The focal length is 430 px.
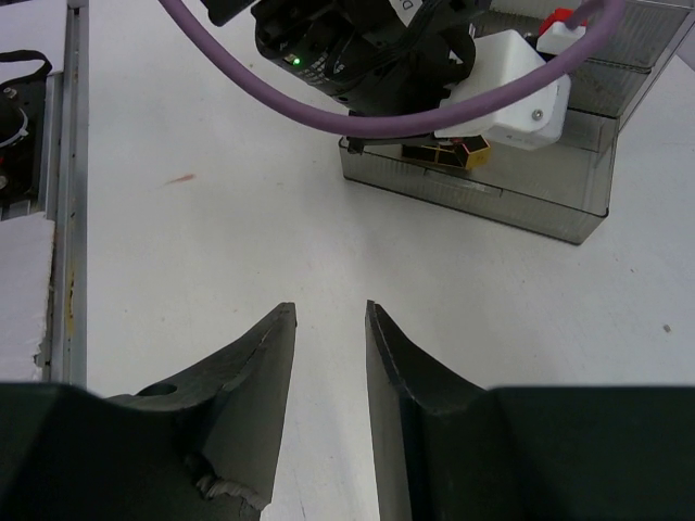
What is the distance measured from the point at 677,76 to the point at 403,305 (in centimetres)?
43.1

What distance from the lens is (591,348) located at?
0.346m

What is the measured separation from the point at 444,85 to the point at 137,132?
38.4cm

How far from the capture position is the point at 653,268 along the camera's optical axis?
375mm

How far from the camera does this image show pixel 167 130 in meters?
0.494

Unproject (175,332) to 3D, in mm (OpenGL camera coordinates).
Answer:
(-152, -58, -374)

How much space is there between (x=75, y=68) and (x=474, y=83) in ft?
1.843

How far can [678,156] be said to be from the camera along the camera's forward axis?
0.431 m

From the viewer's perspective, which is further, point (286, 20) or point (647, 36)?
point (647, 36)

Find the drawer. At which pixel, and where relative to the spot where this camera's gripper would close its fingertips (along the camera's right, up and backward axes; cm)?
[490, 201], offset (13.4, 7.5, -23.2)

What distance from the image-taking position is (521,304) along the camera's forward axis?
0.367 meters

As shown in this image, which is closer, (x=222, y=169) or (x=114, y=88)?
(x=222, y=169)

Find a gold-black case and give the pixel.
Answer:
(456, 152)

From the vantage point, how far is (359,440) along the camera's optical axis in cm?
32.4

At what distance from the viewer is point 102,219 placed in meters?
0.438

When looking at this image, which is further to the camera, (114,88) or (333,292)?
(114,88)

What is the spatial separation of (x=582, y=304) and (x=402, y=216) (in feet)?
0.584

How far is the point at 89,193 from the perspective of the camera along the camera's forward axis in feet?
1.496

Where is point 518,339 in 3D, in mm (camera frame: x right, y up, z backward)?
(142, -60, -353)
